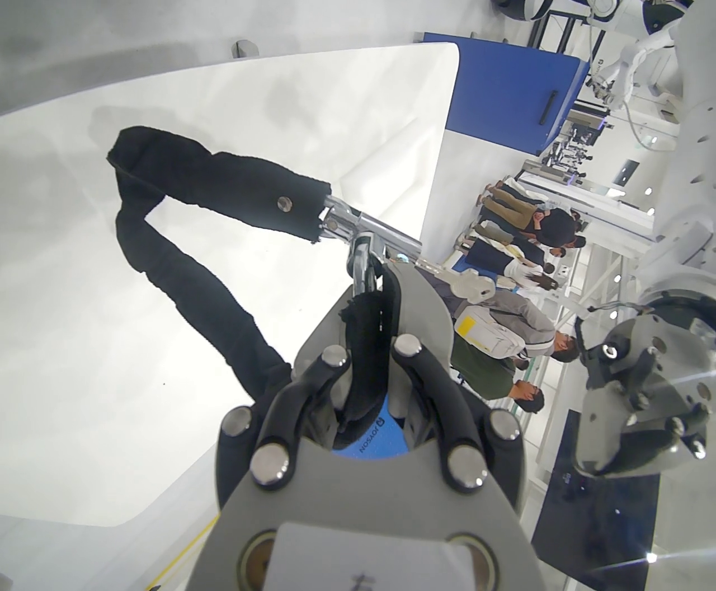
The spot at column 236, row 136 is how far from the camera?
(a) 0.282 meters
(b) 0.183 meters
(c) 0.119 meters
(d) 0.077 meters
(a) 0.282 meters

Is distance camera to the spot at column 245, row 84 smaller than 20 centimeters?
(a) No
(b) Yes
(a) No

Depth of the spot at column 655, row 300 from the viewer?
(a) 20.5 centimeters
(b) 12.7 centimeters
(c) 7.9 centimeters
(a) 20.5 centimeters

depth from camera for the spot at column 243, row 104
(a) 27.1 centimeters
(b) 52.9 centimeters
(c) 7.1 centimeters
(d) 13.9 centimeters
(a) 27.1 centimeters

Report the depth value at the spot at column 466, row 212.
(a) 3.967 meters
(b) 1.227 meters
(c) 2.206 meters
(a) 3.967 meters

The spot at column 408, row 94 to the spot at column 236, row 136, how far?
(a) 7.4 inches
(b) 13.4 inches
(b) 13.4 inches

